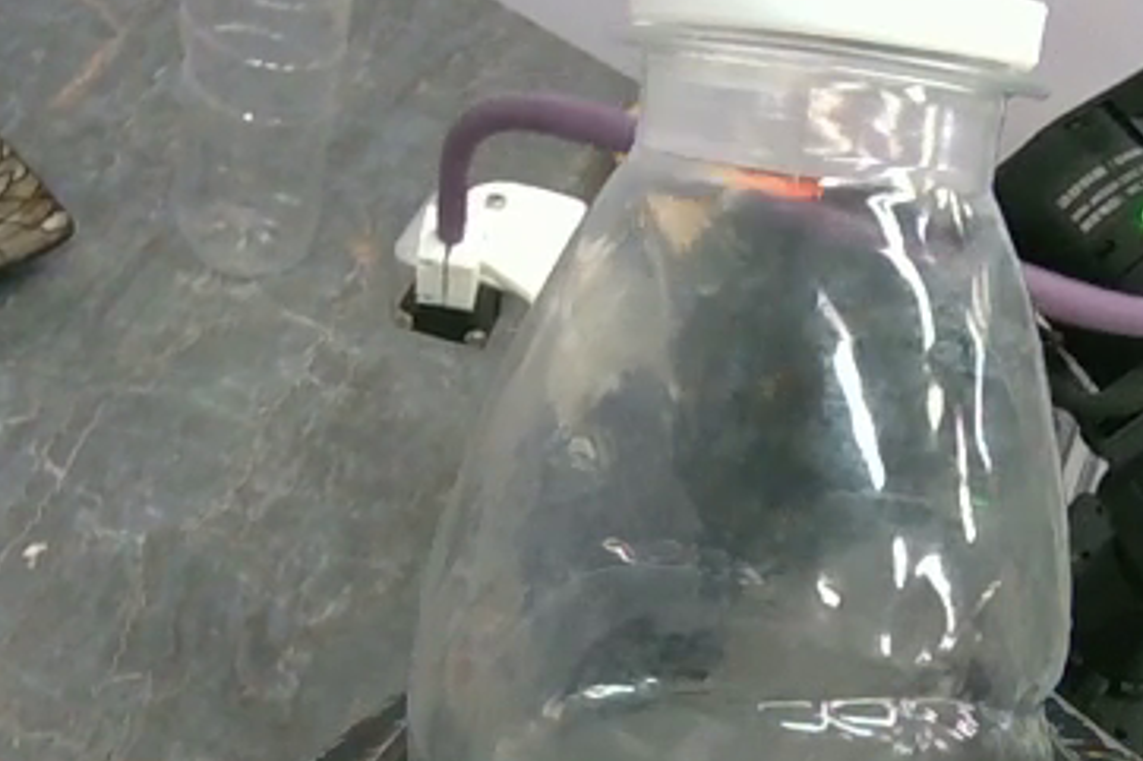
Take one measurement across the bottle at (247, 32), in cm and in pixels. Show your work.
Actual size: about 6.3 cm
Endpoints: (180, 30), (344, 35)
Size in pixels = sqrt((344 - 180)^2 + (35 - 30)^2) = 164 px
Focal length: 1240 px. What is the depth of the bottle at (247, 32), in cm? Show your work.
Depth = focal length * actual size / size in pixels = 1240 * 6.3 / 164 = 47.6 cm
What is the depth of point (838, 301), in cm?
8.3
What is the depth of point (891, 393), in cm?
8.3
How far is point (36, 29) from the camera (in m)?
0.640
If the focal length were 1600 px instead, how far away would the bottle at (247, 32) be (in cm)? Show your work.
Depth = focal length * actual size / size in pixels = 1600 * 6.3 / 164 = 61.5 cm
